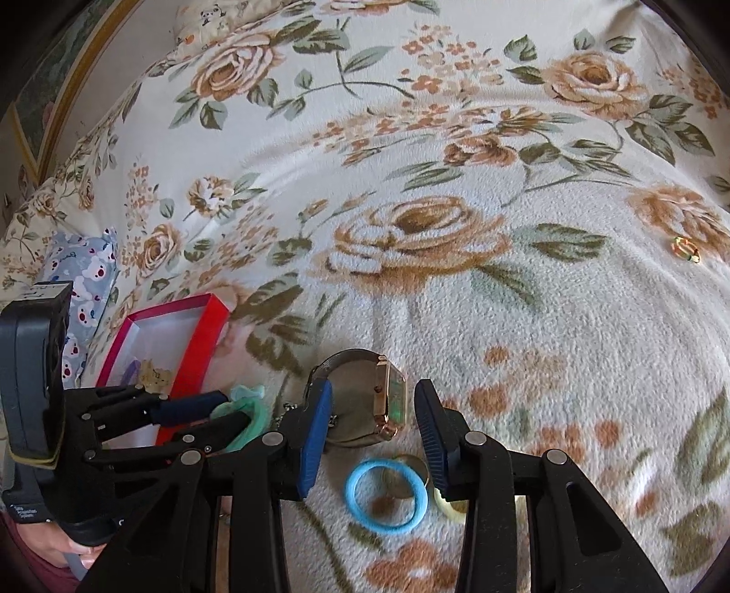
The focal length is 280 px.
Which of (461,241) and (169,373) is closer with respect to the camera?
(461,241)

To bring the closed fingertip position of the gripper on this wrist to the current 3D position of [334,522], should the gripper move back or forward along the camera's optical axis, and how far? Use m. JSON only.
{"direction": "back", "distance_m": 0.021}

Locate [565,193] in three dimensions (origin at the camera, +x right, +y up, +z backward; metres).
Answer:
(0.168, 0.102, -0.182)

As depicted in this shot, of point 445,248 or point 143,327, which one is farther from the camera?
point 143,327

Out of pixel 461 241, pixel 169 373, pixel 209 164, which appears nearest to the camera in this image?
pixel 461 241

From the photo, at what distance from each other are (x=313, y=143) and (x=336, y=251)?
25.4 cm

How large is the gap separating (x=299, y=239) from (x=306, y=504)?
0.239 metres

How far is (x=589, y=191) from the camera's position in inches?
6.89

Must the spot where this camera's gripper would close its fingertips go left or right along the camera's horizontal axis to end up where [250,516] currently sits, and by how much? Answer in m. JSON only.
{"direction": "left", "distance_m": 0.029}

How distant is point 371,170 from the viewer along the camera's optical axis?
12.10 inches

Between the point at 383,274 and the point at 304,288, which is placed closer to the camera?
the point at 383,274

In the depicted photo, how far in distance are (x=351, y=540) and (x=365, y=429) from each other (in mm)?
60

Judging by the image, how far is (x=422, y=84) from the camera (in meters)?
0.295

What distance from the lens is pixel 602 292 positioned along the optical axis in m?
0.123

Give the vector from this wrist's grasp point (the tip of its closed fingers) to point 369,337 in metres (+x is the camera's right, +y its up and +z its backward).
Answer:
(-0.002, 0.021, -0.043)

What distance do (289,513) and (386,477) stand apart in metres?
0.060

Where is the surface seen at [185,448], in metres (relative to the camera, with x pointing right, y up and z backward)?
(-0.093, -0.068, -0.106)

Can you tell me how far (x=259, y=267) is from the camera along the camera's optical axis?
0.279 metres

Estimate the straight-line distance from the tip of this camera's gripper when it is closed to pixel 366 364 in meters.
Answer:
0.034

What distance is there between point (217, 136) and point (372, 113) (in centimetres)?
26.8

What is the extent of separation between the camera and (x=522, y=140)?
24.9 cm

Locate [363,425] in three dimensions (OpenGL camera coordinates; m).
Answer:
(-0.004, -0.060, -0.140)

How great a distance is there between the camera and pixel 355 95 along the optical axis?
1.047 feet

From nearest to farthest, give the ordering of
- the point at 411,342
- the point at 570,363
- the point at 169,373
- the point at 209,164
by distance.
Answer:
the point at 570,363 → the point at 411,342 → the point at 169,373 → the point at 209,164

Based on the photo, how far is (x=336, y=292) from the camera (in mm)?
209

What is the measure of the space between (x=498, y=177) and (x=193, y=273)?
420 millimetres

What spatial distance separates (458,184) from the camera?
0.235m
